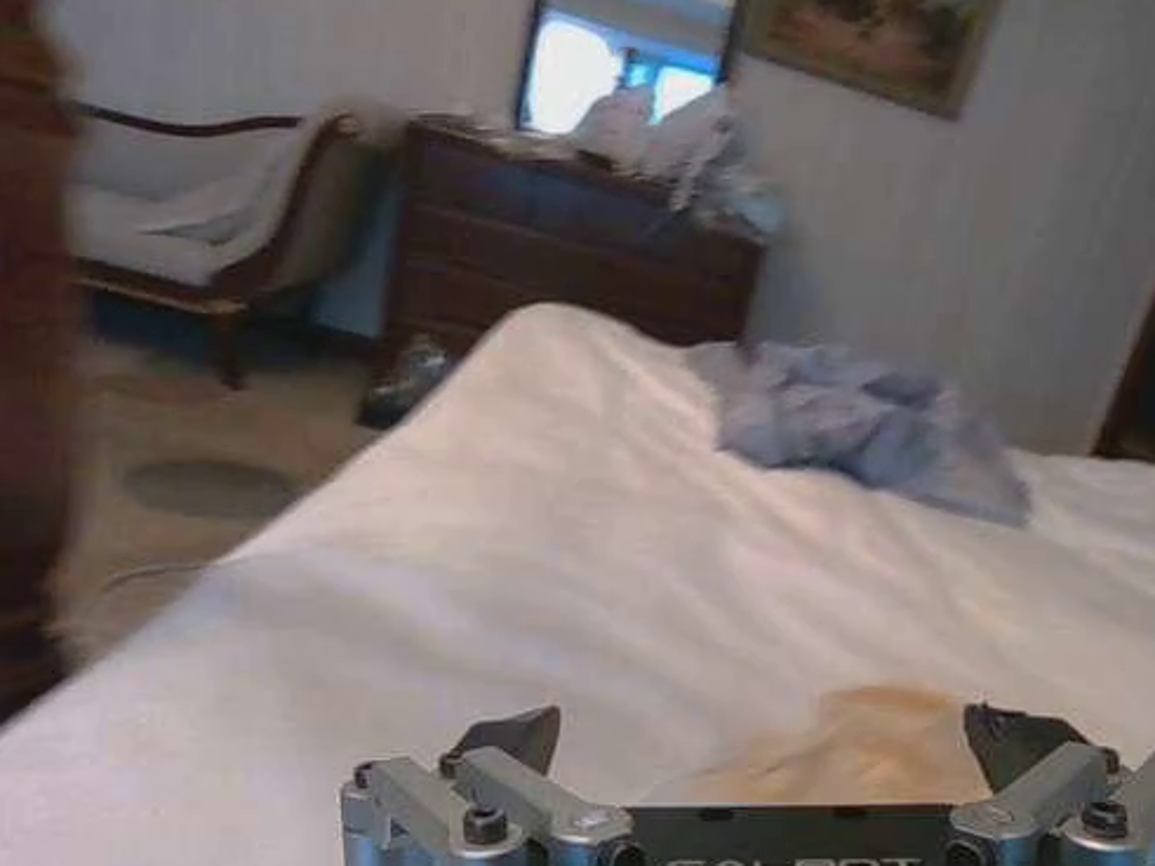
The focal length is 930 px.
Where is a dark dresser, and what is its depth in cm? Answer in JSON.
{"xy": [499, 231], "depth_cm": 291.0}
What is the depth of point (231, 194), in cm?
271.4
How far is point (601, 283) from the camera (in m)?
2.984
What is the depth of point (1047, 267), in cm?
357.4
